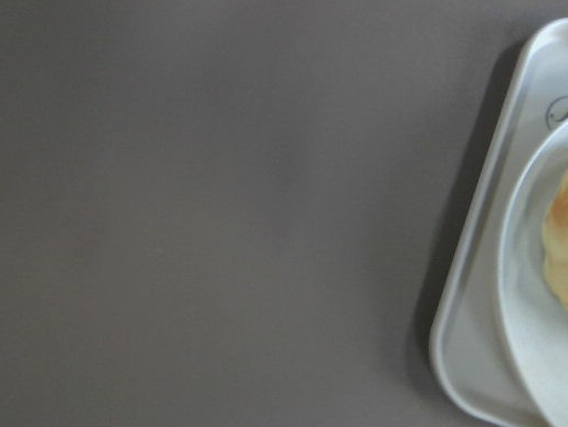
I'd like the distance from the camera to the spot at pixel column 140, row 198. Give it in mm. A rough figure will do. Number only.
229

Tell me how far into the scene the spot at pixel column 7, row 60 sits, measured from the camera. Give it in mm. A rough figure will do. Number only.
219

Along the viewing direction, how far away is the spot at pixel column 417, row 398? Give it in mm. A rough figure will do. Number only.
254

